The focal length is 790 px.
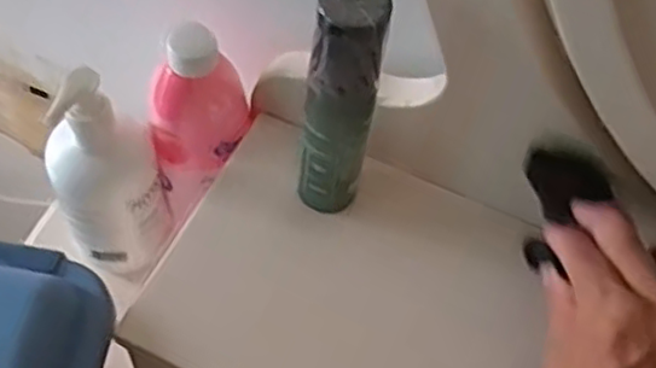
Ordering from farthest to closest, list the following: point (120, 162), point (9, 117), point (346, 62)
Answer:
point (9, 117)
point (120, 162)
point (346, 62)

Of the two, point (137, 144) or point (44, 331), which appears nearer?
point (44, 331)

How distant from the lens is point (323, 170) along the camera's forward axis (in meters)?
0.434

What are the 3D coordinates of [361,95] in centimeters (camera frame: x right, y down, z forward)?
(1.7, -4.3, 38.4)

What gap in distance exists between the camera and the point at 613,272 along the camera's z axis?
13.96 inches

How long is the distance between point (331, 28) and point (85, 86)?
158 mm

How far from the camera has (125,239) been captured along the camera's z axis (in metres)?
0.527

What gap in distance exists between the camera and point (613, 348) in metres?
0.321

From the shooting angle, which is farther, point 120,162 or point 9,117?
point 9,117

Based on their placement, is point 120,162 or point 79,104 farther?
point 120,162

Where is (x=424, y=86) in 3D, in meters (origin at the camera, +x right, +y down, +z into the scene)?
(0.055, -0.056, 0.445)

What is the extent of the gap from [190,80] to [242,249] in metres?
0.105

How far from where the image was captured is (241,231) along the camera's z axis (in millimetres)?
470

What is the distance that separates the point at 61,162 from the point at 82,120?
0.047 m

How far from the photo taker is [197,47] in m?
0.454

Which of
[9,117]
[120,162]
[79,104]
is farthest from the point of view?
[9,117]

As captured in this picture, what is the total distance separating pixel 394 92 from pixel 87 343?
216 millimetres

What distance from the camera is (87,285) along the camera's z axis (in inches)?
16.93

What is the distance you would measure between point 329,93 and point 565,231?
13.8 centimetres

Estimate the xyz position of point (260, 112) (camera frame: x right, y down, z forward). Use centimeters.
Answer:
(-4.4, -4.6, 51.2)

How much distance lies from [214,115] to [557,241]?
220 millimetres

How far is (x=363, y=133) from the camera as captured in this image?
42.0cm

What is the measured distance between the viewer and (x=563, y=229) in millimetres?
396
